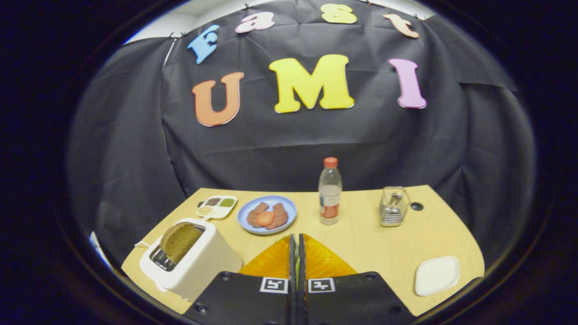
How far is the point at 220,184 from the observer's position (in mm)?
848

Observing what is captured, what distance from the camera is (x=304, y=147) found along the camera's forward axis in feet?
2.34

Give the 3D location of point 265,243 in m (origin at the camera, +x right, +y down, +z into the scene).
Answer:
(-0.073, 0.268, 0.401)

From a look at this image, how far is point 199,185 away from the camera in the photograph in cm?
86.9

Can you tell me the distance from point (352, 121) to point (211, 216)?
734 millimetres

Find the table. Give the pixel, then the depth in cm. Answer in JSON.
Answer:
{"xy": [374, 243], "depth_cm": 32.3}

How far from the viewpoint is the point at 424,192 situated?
44.9 cm

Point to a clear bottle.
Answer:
(330,191)

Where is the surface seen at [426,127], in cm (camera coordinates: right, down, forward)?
(67.6, -21.1, 54.1)

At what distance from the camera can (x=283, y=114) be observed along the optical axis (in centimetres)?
69.4

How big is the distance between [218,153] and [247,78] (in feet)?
1.52

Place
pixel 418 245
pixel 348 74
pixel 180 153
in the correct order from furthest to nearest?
pixel 180 153, pixel 348 74, pixel 418 245

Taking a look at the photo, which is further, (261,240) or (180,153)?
(180,153)

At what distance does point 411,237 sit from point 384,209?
14.0 centimetres

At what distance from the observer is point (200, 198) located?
0.68 meters

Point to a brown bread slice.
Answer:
[179,240]

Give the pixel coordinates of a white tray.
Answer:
(437, 275)

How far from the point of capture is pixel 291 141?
0.72m

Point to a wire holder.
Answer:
(393,206)

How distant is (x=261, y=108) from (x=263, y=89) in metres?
0.11

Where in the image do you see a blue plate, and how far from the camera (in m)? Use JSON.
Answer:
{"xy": [245, 221], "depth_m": 0.488}

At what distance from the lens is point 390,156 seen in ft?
2.13

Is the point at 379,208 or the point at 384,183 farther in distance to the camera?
the point at 384,183
